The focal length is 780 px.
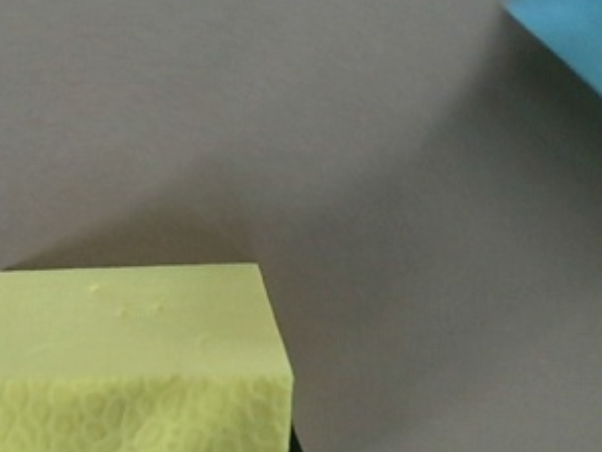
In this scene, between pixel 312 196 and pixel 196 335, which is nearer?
pixel 196 335

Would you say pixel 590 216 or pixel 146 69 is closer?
pixel 146 69

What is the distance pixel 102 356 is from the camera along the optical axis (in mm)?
127

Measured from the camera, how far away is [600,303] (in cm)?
19.6

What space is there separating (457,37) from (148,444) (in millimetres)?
110

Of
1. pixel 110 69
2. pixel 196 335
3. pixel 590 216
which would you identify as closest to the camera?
pixel 196 335

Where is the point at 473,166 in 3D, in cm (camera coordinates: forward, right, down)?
(18.4, 3.8, -1.4)

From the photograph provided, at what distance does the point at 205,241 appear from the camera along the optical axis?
0.588 feet

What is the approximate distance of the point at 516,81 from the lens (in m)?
0.181

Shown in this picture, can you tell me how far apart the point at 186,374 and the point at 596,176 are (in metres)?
0.113

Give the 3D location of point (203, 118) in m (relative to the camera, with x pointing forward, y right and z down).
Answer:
(0.173, -0.022, -0.024)

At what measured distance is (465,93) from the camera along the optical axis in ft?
0.590

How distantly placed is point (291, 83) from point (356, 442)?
0.289 ft

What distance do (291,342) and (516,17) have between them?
8.9 centimetres

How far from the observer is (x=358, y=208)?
183 millimetres

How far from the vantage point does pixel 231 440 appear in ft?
0.408

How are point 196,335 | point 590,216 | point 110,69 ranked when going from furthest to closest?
point 590,216 → point 110,69 → point 196,335

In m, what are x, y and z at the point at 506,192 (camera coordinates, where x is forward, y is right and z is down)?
(0.187, 0.046, -0.008)

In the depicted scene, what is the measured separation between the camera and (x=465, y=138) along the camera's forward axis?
182 mm

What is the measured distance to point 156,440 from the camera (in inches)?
4.83

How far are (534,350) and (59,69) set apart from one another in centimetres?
12.8

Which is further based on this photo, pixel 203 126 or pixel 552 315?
pixel 552 315

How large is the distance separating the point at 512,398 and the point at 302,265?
61 mm
